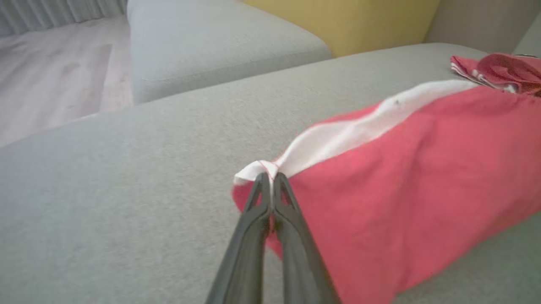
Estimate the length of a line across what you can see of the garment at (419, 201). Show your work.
Real span ≈ 12.9 cm
Opposite edges: (362, 109), (455, 259)
Apparent span = √((455 − 362)² + (259 − 109)²) = 176 px
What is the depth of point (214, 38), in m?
0.55
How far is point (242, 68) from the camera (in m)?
0.51
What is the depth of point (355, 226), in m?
0.12
